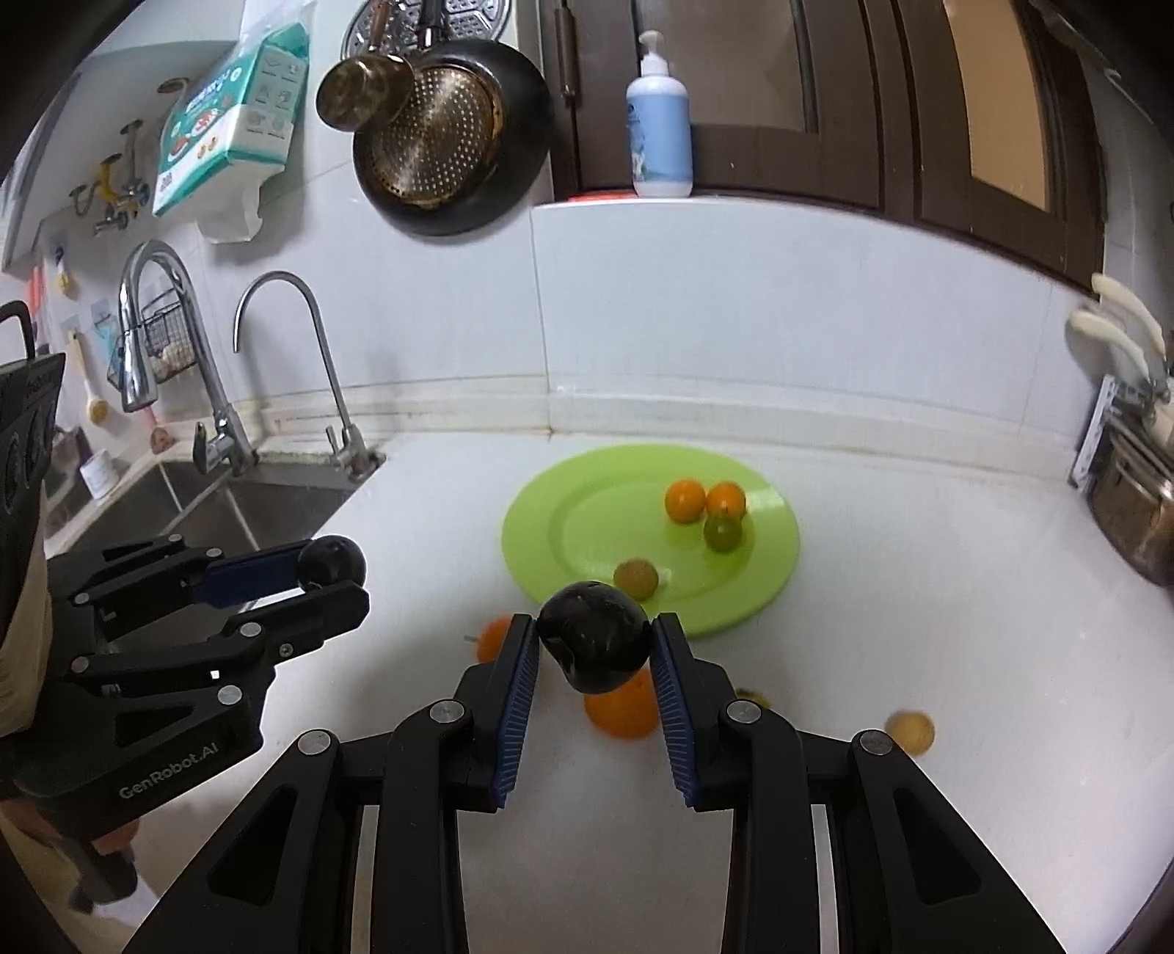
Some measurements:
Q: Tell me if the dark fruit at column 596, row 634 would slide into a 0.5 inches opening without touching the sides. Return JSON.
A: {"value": false}
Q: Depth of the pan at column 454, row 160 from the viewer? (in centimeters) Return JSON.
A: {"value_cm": 30.8}
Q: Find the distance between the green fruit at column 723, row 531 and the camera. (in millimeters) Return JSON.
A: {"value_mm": 306}
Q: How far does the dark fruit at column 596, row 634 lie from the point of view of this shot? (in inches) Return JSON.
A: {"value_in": 4.3}
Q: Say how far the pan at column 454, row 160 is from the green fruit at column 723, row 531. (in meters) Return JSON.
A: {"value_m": 0.396}
